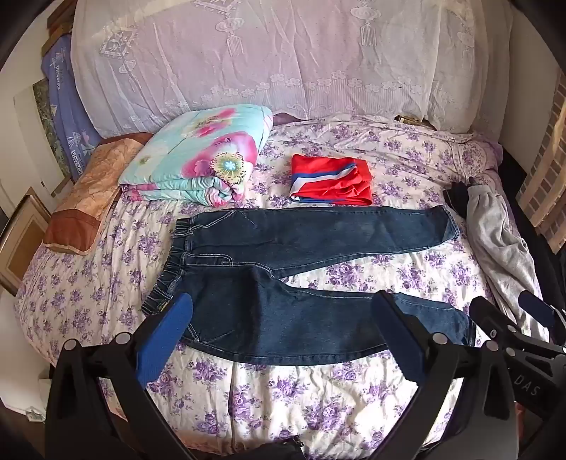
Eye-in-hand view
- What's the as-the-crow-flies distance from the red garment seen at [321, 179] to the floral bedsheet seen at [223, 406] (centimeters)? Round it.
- 56 centimeters
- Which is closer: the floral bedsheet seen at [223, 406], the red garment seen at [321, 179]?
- The floral bedsheet
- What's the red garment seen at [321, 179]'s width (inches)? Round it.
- 8 inches
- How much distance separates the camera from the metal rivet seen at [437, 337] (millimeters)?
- 60 millimeters
